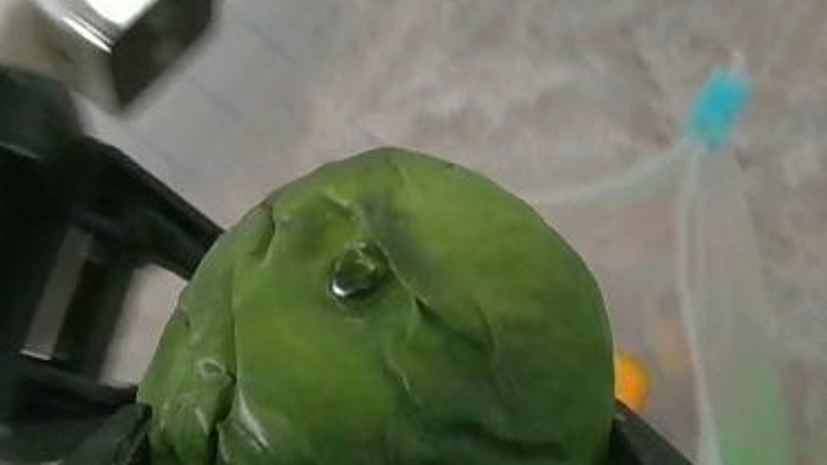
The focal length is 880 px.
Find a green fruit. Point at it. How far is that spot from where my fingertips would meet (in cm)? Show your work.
Where the fingertips would meet: at (371, 448), depth ~ 9.5 cm
Green fruit: at (376, 385), depth ~ 8.1 cm
Forward = object depth - fingertip depth = 8.1 - 9.5 = -1.4 cm
Right of the fingertips ~ 0.0 cm
Down from the fingertips ~ -1.1 cm
Straight-line distance = sqrt(forward**2 + right**2 + down**2) = sqrt((-1.4)**2 + 0.0**2 + (-1.1)**2) = 1.8 cm
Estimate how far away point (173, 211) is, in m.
0.194
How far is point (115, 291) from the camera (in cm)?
18.9
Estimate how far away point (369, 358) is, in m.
0.082
